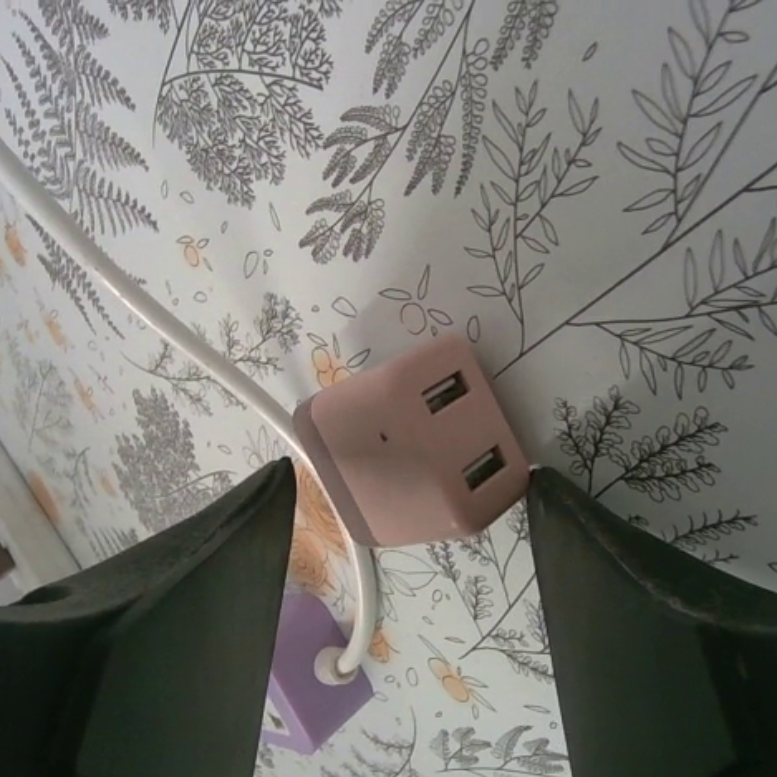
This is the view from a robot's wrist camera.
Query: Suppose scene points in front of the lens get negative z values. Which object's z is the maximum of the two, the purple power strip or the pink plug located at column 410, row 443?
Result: The pink plug.
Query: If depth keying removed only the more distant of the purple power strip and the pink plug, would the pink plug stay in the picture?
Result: Yes.
